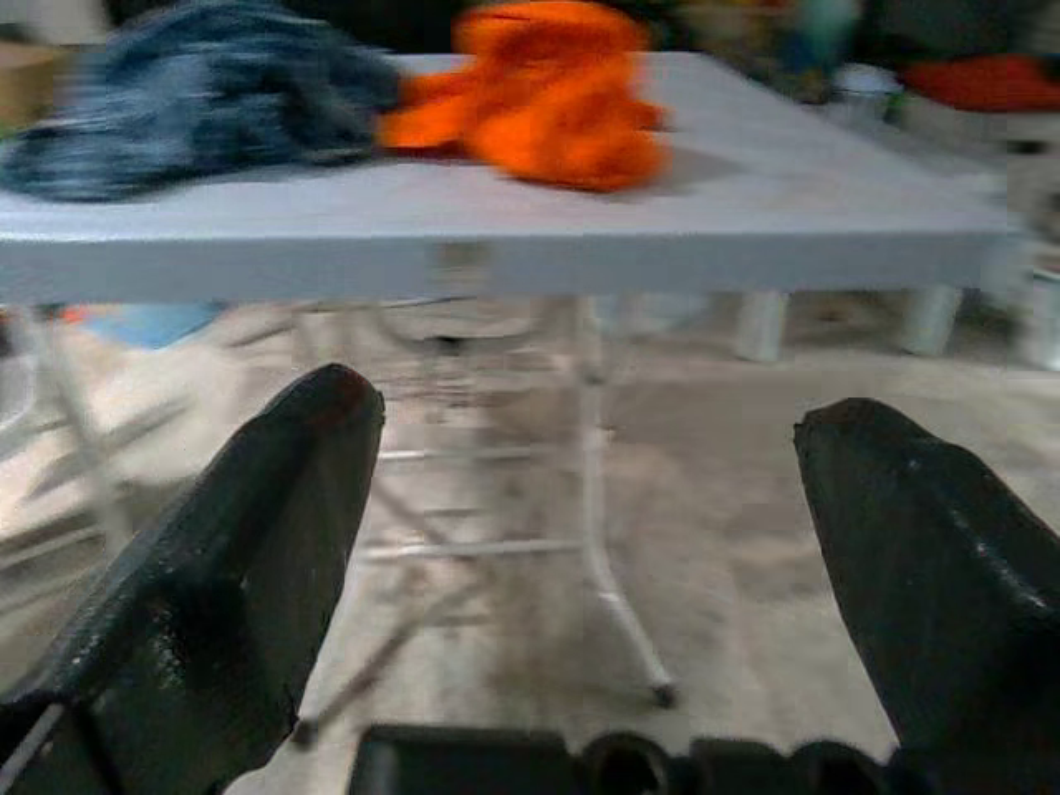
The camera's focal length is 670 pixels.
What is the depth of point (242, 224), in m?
0.411
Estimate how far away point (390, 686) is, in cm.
95.1
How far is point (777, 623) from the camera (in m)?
1.036
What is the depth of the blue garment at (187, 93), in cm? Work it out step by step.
True size ≈ 24.4 cm
Opposite edges: (56, 115), (387, 61)
Size in pixels = √((387 − 56)² + (115 − 61)²) = 335 px
Distance = focal length × true size ÷ size in pixels = 670 × 24.4 ÷ 335 = 48.8 cm
